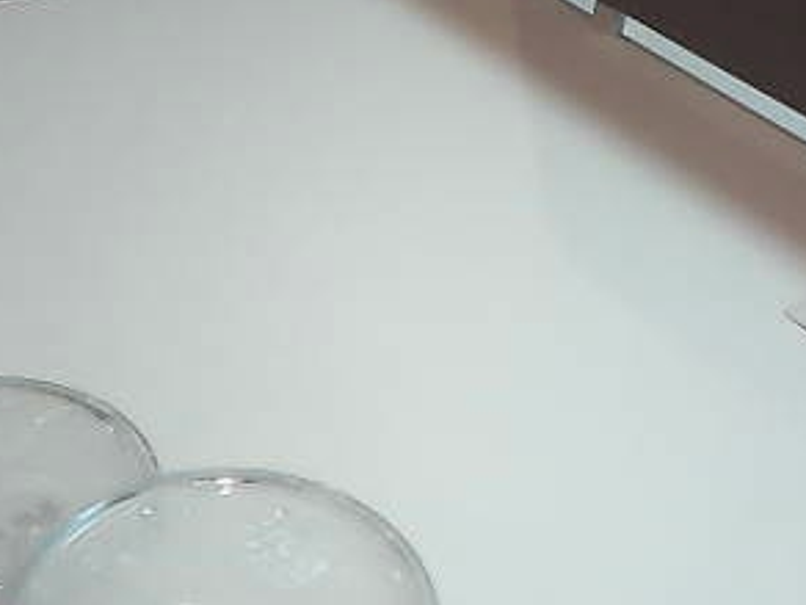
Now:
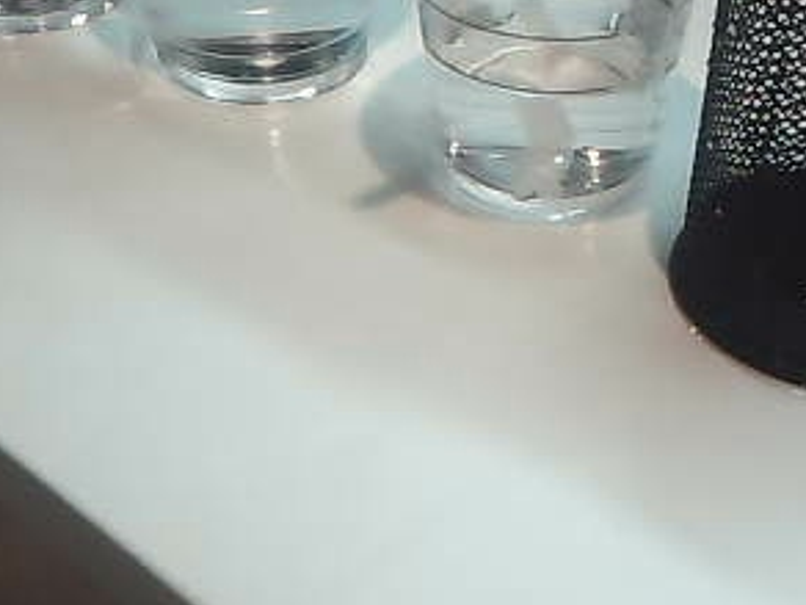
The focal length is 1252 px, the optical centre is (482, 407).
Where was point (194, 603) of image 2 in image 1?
out of view
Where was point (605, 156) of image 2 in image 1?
out of view
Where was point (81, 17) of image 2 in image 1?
out of view
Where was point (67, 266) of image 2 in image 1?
out of view
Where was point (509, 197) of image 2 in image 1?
out of view
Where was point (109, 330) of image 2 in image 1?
out of view
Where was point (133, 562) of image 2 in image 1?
out of view
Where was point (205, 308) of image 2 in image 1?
out of view
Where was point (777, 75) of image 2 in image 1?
out of view
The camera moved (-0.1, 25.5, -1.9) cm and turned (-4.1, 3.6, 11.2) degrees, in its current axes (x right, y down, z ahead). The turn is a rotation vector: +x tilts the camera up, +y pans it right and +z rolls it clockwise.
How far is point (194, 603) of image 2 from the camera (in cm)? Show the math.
In image 1: out of view, so can't triangulate
Depth ≈ 23.6 cm
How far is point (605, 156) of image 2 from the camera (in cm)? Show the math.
In image 1: out of view, so can't triangulate
Depth ≈ 31.6 cm
